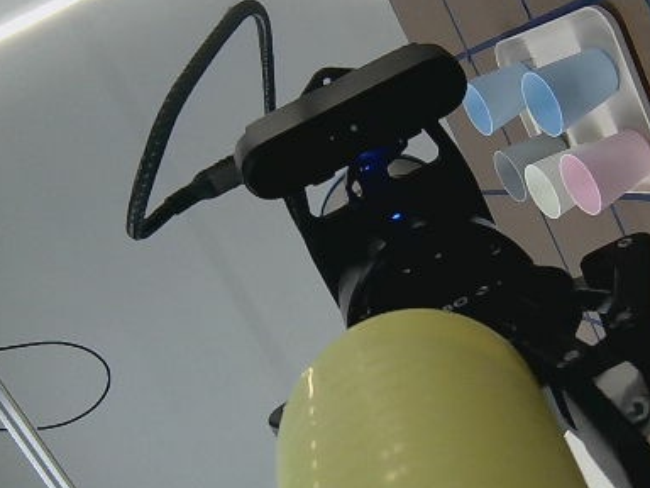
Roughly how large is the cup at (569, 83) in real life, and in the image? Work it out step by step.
Physical size ≈ 10.1 cm
Edges: (530, 112), (608, 56)
Apparent size = sqrt((608 - 530)^2 + (112 - 56)^2) = 96 px
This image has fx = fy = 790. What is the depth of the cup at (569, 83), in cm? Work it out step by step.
Depth = focal length * physical size / apparent size = 790 * 10.1 / 96 = 83.1 cm
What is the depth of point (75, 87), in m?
1.76
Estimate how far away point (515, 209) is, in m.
1.36
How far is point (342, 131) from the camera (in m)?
0.27
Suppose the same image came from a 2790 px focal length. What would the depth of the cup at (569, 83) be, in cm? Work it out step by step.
Depth = focal length * physical size / apparent size = 2790 * 10.1 / 96 = 293.5 cm
